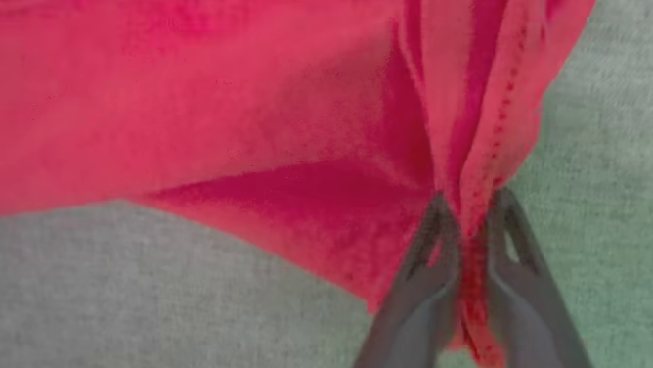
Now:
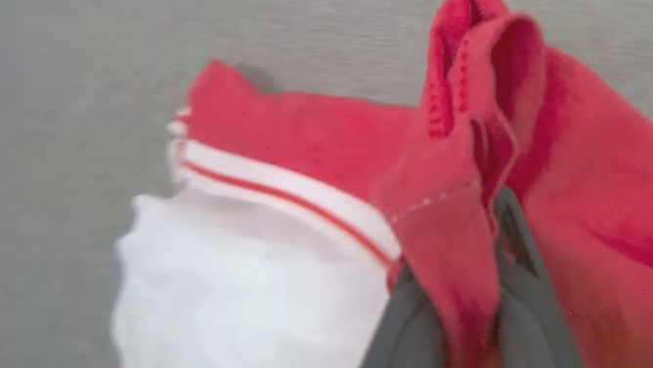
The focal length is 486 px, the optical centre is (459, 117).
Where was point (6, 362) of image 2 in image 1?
out of view
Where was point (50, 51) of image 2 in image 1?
out of view
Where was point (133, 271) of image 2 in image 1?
out of view
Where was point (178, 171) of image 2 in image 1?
out of view
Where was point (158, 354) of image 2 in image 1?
out of view
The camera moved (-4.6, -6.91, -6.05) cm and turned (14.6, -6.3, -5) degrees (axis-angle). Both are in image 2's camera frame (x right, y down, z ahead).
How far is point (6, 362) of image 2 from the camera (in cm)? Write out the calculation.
Same point in image 1: out of view, so can't triangulate
Depth by eye ~ 22.5 cm
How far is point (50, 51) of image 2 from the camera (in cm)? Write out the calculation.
Same point in image 1: out of view, so can't triangulate
Depth by eye ~ 26.4 cm
